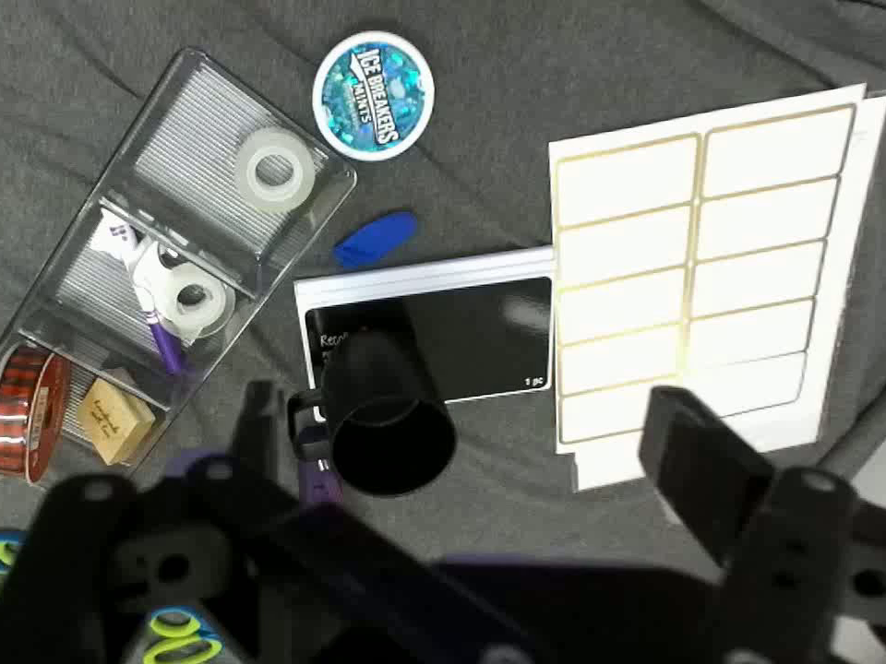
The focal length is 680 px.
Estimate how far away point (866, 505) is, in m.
0.115
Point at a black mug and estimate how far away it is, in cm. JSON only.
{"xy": [390, 427], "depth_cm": 50.7}
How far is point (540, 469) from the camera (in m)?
0.614
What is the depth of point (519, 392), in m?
0.564
